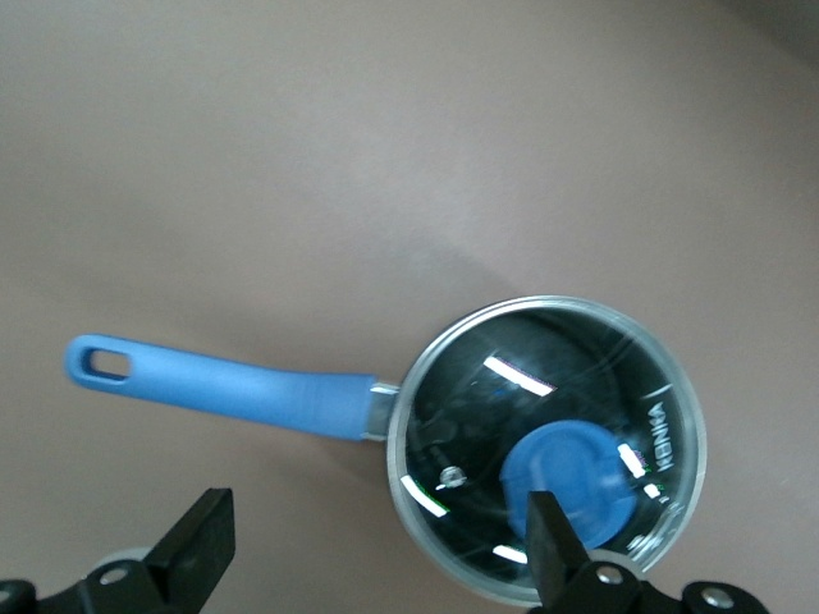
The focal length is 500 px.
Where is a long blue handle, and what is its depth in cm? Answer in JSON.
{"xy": [230, 390], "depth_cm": 26.4}
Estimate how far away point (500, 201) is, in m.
0.35
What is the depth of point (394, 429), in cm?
27.2
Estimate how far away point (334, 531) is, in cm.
35.8
